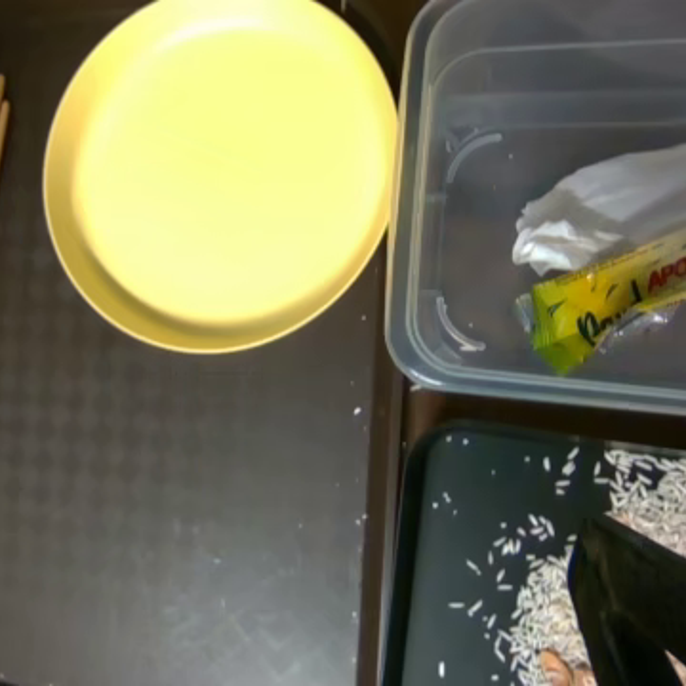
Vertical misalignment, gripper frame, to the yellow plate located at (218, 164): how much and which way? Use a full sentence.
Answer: The TCP, moving up or down in the tool frame to center on the yellow plate, needs to go 2.0 centimetres up.
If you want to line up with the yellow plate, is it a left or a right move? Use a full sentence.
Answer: To reach the yellow plate, the hand has to go left.
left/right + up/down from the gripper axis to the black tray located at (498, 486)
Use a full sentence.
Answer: In the tool frame, pointing the fingers straight at the black tray located at (498, 486) calls for a shift of 11.0 centimetres right and 10.9 centimetres down.
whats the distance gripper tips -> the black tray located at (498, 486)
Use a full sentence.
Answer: From the fingertips, the distance to the black tray comes to 22.3 centimetres.
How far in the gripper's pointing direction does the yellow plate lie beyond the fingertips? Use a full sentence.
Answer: Moving straight along its axis, the tool tip reaches the level of the yellow plate after 26.2 centimetres.
